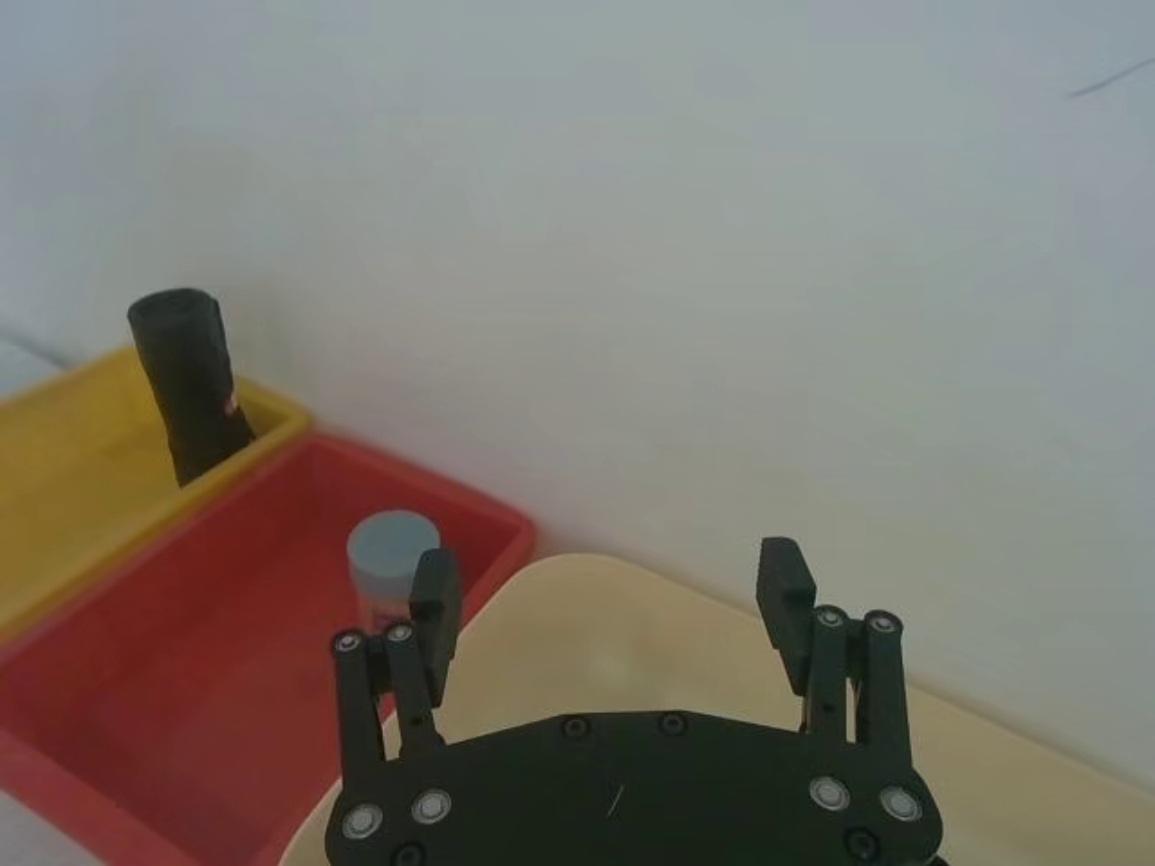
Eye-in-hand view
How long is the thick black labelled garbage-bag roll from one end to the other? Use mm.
111
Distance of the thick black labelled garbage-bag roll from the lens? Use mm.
397
